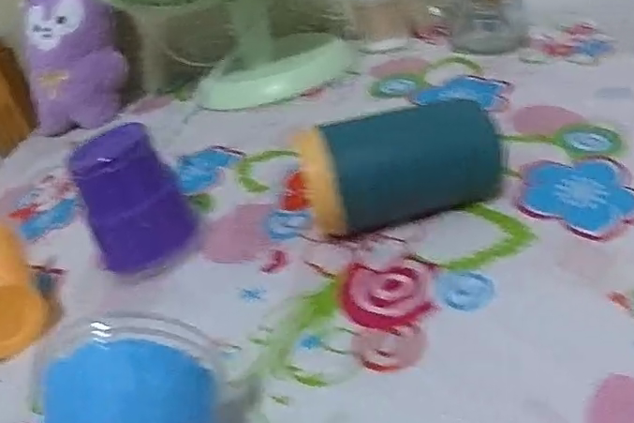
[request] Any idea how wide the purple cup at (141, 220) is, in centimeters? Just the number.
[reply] 5.8
